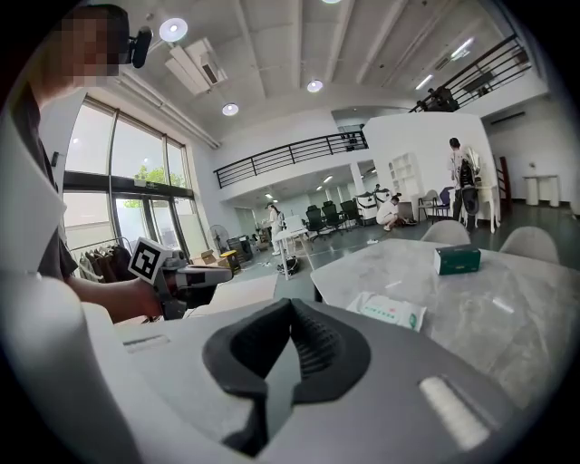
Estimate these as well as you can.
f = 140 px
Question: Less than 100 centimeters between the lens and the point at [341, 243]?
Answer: nope

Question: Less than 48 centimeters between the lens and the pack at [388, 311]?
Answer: yep

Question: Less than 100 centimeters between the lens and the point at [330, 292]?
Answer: yep

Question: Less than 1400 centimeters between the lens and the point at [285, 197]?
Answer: yep

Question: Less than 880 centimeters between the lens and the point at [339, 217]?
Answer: yep

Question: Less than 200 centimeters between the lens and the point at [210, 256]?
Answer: nope

